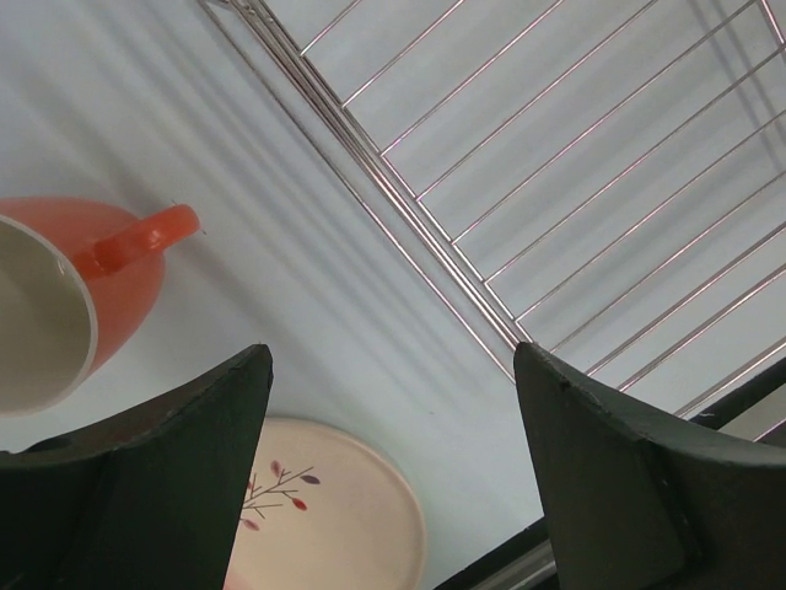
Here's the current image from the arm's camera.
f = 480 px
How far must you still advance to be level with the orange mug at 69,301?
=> About 7.9 cm
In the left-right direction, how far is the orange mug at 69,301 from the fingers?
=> Left by 18.0 cm
